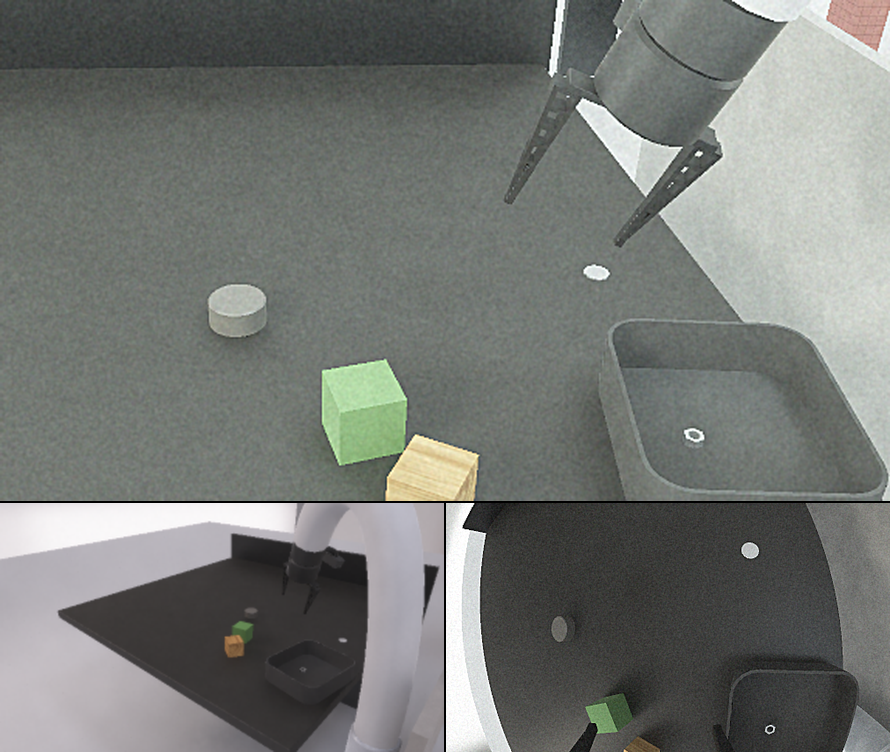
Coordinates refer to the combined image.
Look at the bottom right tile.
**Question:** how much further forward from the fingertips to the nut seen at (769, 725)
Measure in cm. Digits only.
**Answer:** 7.3

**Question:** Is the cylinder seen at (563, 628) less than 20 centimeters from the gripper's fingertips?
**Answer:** no

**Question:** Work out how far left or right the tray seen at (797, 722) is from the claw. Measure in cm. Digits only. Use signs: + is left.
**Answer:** -18.0

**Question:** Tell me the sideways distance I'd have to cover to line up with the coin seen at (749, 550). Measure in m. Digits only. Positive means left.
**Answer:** -0.110

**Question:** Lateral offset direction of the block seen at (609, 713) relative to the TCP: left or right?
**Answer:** left

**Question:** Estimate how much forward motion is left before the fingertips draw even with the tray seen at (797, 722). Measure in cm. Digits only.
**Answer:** 6.5

